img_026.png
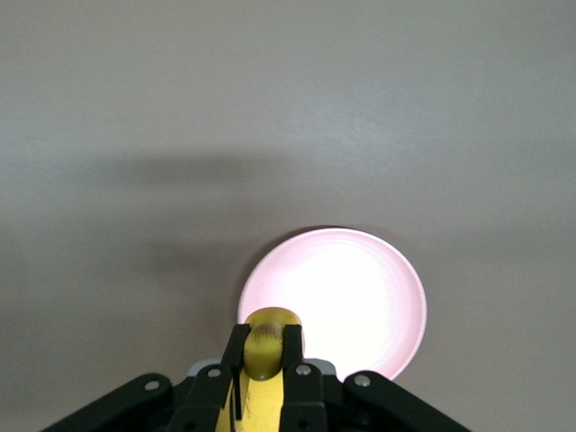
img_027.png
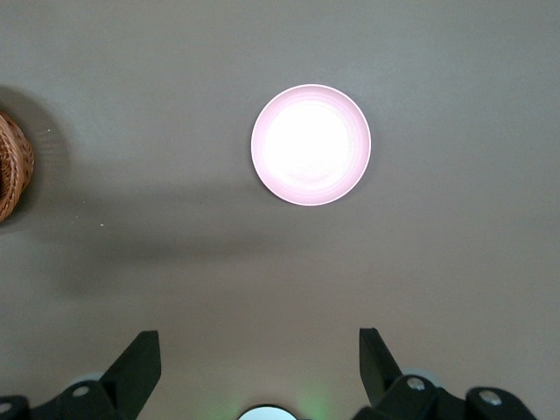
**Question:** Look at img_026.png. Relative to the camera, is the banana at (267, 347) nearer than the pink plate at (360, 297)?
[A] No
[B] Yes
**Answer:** B

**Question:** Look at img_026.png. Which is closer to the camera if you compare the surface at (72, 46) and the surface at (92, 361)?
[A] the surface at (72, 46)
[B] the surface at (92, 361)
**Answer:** A

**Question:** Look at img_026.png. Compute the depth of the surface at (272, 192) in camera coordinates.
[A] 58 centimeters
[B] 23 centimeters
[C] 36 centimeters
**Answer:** C

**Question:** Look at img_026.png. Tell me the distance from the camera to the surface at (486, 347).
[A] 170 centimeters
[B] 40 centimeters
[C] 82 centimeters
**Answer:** B

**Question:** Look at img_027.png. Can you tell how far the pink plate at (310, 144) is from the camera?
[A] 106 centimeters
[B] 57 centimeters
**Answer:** B

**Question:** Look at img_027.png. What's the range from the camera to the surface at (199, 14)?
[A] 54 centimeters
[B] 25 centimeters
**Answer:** A

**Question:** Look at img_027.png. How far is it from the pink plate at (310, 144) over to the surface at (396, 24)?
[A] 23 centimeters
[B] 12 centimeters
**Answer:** A

